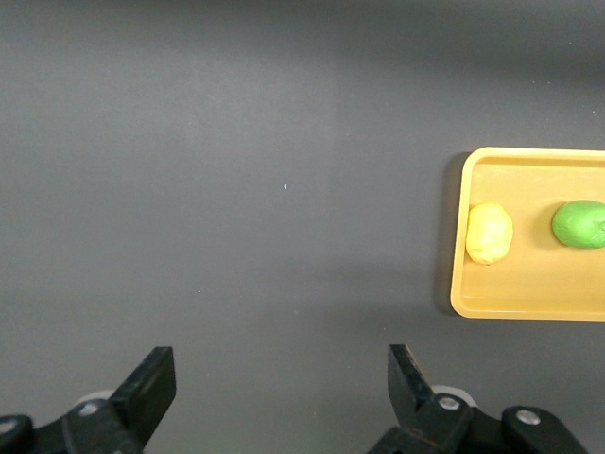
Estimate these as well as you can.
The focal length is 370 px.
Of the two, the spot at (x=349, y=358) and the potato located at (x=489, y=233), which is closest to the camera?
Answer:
The potato located at (x=489, y=233)
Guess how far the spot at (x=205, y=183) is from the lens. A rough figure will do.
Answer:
Around 56 cm
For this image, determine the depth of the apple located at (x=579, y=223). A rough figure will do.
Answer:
Around 51 cm
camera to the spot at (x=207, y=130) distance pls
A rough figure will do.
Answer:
Around 55 cm
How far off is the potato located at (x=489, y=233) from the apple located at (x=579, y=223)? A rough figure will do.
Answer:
Around 13 cm
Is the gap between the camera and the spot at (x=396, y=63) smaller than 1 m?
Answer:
Yes
